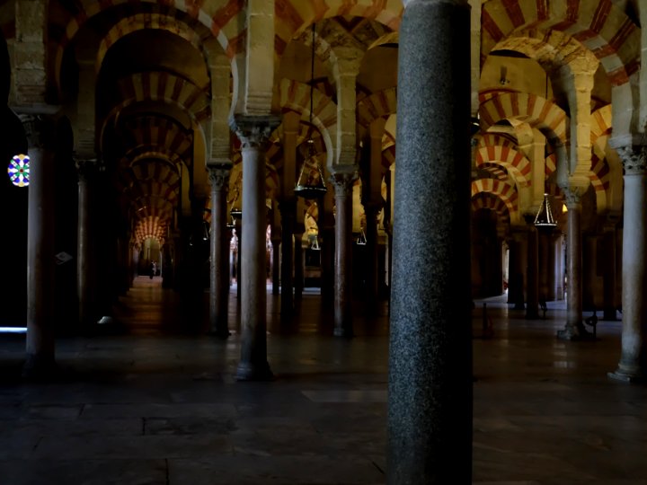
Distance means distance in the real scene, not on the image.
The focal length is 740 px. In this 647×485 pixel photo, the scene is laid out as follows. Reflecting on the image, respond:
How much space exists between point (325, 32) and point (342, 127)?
1177 millimetres

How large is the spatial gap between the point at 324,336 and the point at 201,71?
4345 millimetres

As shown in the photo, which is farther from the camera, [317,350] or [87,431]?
[317,350]

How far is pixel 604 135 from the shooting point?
43.3 ft

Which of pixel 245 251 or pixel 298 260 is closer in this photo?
pixel 245 251

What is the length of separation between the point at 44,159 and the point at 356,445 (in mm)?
3708

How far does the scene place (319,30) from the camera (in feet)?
29.9

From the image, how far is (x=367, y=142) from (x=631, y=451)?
8557 millimetres

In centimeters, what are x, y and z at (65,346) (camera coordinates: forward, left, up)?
(794, 281, -113)

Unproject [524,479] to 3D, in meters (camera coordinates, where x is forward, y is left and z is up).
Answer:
(3.28, -0.87, -1.03)

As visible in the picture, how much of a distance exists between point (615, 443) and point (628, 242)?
2.87 metres

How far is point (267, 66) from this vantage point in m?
6.03

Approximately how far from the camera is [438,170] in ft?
7.16

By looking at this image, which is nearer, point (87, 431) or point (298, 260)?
point (87, 431)

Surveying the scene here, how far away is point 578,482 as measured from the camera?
10.7 ft

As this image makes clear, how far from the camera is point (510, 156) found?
15920 millimetres

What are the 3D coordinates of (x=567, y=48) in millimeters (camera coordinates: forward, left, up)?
(9458, -3033, 2414)

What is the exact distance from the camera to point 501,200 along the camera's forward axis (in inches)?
843

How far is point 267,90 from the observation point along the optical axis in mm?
6034

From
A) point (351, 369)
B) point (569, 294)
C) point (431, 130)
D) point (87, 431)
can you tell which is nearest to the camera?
point (431, 130)

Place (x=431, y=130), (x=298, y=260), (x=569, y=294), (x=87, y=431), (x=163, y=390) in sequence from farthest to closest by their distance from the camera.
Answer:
(x=298, y=260), (x=569, y=294), (x=163, y=390), (x=87, y=431), (x=431, y=130)

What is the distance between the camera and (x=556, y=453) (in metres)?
3.78

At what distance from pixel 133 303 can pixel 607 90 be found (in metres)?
10.3
